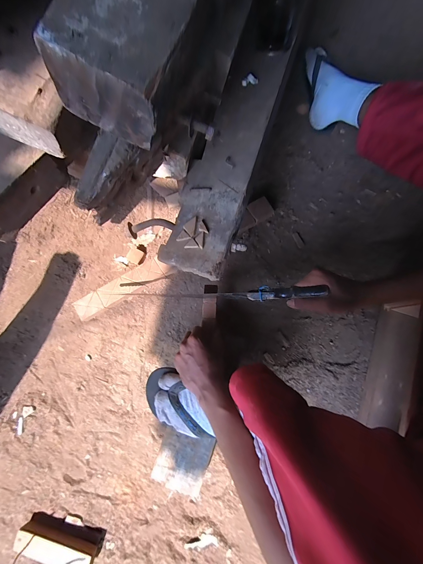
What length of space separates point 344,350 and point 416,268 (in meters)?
0.284

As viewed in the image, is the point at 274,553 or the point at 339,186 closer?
the point at 274,553

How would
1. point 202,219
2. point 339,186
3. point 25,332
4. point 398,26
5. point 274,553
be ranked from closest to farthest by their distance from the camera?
1. point 274,553
2. point 202,219
3. point 25,332
4. point 339,186
5. point 398,26

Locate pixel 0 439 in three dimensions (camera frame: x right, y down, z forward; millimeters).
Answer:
(-491, 366, 571)

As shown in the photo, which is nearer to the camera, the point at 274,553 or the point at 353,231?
the point at 274,553

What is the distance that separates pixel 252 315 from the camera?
0.640m

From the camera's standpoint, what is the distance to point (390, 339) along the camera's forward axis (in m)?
0.597

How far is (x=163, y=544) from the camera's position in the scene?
1.758 ft

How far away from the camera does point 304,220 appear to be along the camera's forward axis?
688 millimetres

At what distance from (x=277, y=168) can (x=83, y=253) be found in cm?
59.4

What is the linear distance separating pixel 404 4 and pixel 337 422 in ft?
3.958

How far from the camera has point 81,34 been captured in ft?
0.641

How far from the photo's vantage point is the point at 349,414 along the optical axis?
0.575m

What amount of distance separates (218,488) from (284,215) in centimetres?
69.8

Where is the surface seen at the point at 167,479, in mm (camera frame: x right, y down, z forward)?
(-93, 417, 518)

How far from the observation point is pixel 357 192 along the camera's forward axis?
70.4 centimetres

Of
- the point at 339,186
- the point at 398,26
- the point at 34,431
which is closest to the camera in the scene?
the point at 34,431

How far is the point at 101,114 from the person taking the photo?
0.807 ft

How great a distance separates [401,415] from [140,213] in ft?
2.560

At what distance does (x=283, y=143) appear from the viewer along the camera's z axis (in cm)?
71.2

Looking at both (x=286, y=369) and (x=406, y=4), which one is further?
(x=406, y=4)

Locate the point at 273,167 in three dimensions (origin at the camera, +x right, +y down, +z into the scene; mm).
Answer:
(177, -325, 700)

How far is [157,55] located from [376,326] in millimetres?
690
